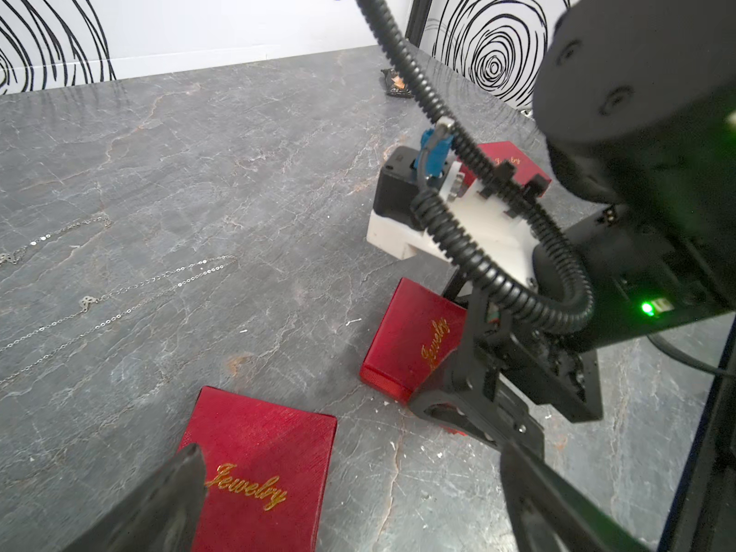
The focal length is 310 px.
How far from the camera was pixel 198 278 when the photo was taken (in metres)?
0.261

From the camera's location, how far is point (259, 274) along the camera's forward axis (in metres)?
0.277

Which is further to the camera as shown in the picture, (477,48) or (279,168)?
(477,48)

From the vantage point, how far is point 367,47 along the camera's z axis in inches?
25.20

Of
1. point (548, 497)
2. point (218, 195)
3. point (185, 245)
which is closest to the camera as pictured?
point (548, 497)

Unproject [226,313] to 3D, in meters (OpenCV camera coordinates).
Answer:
(-0.118, 0.029, 0.249)

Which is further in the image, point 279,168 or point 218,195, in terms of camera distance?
point 279,168

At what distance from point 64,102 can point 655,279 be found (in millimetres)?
567

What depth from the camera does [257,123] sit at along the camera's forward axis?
0.411 meters

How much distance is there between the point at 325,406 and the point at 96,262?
224 mm

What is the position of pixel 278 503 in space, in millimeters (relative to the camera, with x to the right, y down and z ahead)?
(-48, 112, 160)

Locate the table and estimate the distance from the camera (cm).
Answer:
[247, 167], 35.5 cm

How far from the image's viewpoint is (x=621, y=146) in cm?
7.5

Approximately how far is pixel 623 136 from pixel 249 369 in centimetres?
23.4

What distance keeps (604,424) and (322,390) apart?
236 millimetres

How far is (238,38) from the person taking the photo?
0.505 metres

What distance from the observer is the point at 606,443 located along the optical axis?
0.258 metres

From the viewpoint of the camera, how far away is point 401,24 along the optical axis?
70.6 centimetres
